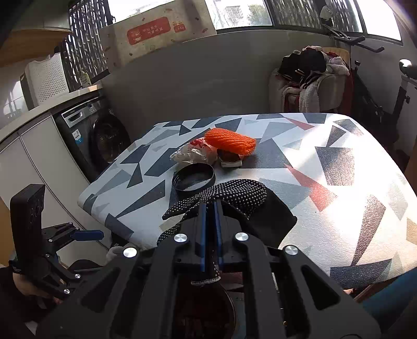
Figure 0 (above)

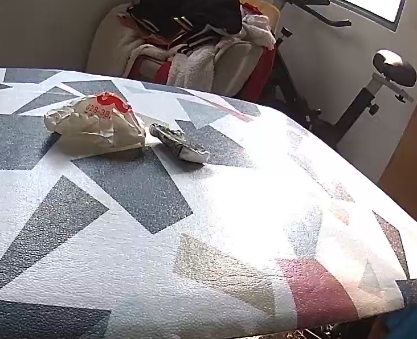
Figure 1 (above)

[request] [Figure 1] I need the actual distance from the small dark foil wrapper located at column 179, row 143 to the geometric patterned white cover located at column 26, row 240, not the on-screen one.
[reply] 21.7 centimetres or so.
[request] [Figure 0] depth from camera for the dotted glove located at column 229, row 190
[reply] About 14.1 centimetres from the camera.
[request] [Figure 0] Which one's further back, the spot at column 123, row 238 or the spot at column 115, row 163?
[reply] The spot at column 115, row 163 is the farther one.
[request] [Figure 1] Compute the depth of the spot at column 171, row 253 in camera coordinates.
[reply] Maybe 26.1 centimetres.
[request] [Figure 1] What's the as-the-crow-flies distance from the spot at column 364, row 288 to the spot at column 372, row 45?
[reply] I get 155.1 centimetres.
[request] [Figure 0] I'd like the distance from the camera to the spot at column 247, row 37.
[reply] Its depth is about 93.1 centimetres.
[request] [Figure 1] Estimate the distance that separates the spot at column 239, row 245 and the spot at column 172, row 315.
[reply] It's about 10.8 centimetres.
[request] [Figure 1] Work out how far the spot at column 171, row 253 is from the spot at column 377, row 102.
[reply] 147.7 centimetres or so.
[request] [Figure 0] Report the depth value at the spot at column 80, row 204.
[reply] Approximately 41.3 centimetres.
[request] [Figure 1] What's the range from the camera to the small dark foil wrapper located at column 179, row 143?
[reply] Maybe 39.7 centimetres.
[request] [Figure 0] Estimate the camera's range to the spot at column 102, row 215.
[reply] The spot at column 102, row 215 sits about 33.5 centimetres away.
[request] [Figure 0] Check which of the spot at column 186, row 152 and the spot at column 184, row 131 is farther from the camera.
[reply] The spot at column 184, row 131 is deeper.
